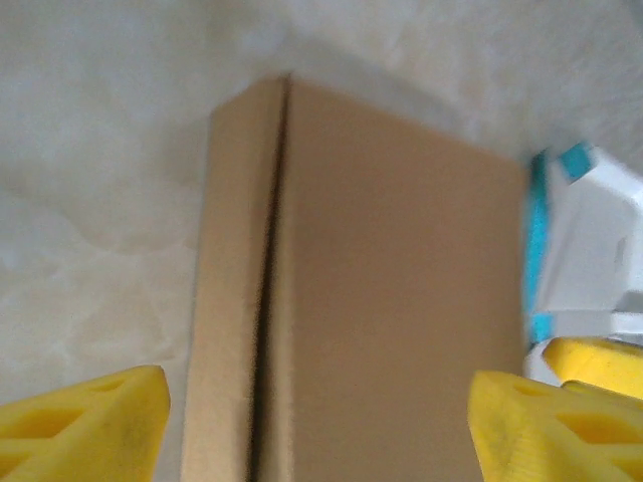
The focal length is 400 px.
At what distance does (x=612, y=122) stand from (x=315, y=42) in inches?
15.37

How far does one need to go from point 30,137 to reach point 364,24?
157 millimetres

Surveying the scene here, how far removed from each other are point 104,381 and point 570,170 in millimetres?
356

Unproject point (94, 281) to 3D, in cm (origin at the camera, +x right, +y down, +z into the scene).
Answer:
(-7.5, 1.3, 13.4)

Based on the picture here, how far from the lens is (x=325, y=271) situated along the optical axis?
0.398 ft

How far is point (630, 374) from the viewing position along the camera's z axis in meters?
0.207

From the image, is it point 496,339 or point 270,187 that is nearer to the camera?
point 270,187

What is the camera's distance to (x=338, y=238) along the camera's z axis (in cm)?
12.5

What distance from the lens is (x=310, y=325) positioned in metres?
0.117

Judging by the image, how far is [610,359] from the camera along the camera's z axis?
21.1 centimetres

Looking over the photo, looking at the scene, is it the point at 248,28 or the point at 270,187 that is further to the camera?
the point at 248,28

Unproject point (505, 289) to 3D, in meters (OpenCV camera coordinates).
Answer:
(0.090, 0.021, 0.185)

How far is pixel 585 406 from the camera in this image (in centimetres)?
7.2

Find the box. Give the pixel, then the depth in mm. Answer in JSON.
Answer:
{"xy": [382, 301], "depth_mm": 135}

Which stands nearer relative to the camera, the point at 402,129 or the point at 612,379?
the point at 402,129

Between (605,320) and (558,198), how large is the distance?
193 mm

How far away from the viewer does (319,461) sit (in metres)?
0.117

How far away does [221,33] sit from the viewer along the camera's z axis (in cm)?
15.4
